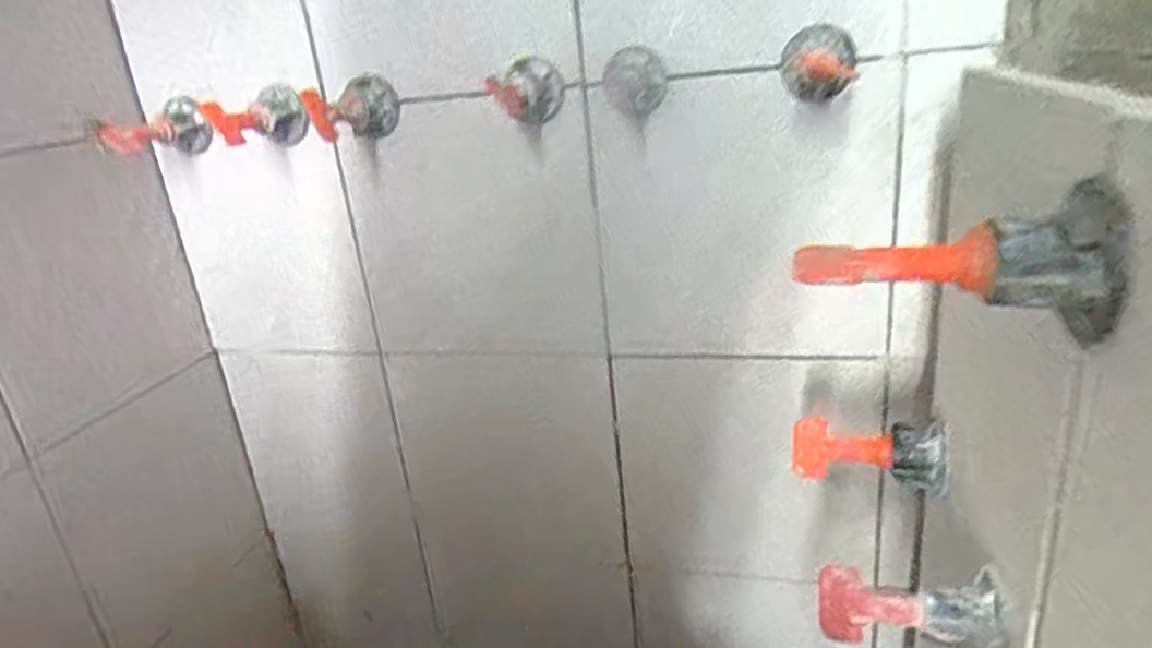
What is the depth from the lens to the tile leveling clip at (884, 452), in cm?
30.2
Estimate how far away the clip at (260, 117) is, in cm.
39.4
